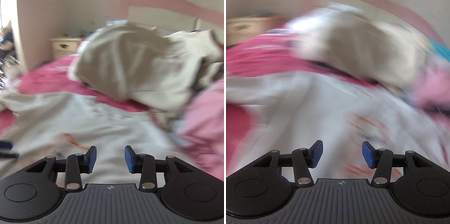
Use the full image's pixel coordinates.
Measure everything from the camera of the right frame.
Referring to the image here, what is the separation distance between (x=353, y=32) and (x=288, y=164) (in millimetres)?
387

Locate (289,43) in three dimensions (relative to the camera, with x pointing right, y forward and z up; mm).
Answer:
(-220, 491, 308)

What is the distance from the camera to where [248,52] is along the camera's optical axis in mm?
345

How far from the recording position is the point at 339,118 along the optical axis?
260mm

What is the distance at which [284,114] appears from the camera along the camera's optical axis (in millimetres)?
238

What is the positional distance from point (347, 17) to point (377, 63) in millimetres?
190

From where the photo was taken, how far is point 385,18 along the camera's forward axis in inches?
34.16

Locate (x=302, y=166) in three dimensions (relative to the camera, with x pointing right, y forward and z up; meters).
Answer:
(-0.023, 0.075, -0.034)

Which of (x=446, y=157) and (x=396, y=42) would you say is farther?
(x=396, y=42)

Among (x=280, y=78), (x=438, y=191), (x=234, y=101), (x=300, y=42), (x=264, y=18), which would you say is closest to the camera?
(x=438, y=191)

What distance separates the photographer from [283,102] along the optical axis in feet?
0.828

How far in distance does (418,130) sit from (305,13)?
4.213 ft

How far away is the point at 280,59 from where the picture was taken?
1.218 feet

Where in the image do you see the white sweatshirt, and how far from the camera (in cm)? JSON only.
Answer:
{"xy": [307, 112], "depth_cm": 25.4}

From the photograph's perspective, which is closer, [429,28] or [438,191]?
[438,191]

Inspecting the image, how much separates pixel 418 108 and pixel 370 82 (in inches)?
7.82

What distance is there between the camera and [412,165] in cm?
6.8

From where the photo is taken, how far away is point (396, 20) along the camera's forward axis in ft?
2.803
